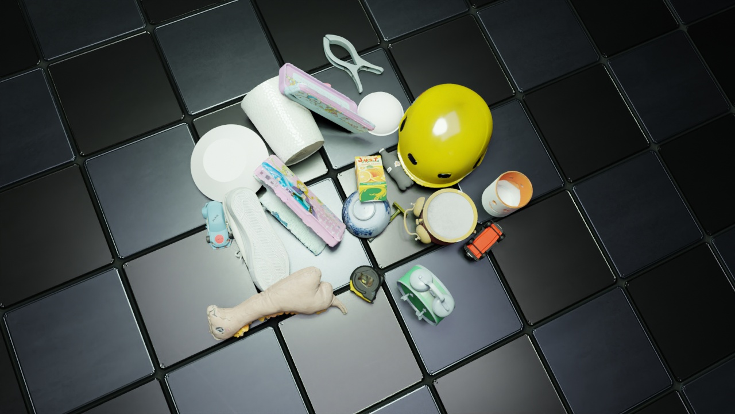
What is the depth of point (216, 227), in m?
1.13
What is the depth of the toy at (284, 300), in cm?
109.3
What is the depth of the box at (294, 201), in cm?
113.0
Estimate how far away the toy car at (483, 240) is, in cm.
117.7
